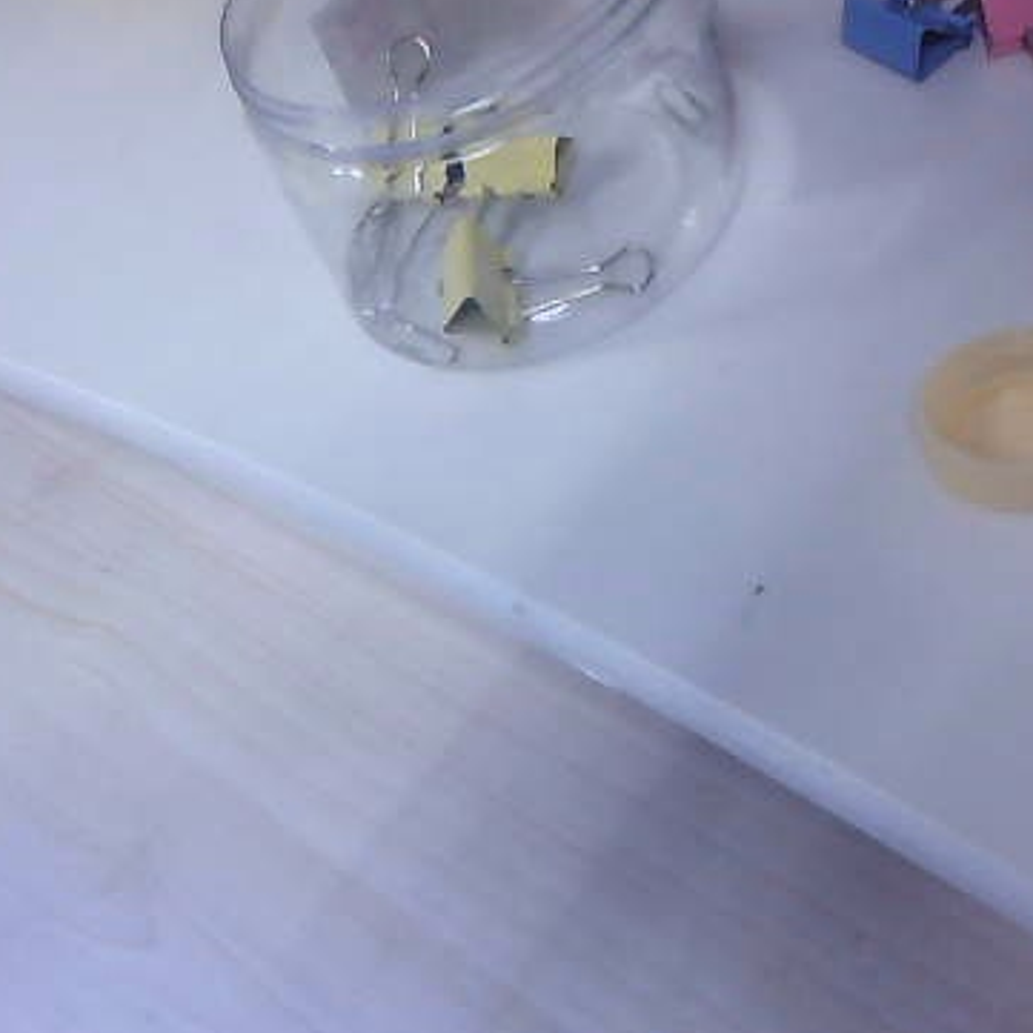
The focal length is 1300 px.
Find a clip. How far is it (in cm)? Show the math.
Position in the image: (908, 32)
Edge pixels: (845, 42), (976, 24)
Apparent size = sqrt((976 - 845)^2 + (42 - 24)^2) = 132 px
Physical size ≈ 2.8 cm
Distance from the camera = focal length * physical size / apparent size = 1300 * 2.8 / 132 = 27.6 cm
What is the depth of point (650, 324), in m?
0.28
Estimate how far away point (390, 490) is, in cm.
28.6
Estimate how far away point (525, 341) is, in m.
0.29
